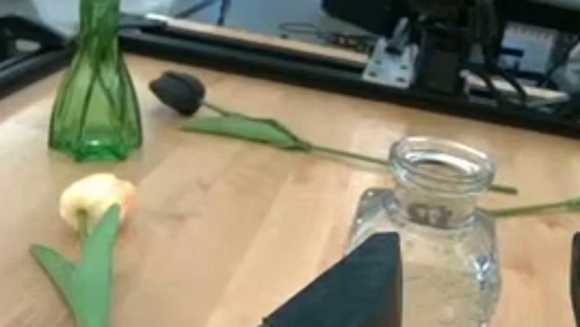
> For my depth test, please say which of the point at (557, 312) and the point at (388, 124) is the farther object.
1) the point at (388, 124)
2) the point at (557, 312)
1)
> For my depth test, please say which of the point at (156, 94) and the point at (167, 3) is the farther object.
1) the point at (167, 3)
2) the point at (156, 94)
1)
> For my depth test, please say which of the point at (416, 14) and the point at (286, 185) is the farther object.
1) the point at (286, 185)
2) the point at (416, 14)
2)
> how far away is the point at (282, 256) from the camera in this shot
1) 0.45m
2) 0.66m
1)
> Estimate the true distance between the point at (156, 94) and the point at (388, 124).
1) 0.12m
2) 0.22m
2)
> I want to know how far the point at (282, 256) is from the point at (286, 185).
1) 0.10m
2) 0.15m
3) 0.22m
1)
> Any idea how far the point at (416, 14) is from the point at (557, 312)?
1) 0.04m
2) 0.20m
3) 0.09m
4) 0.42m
4)
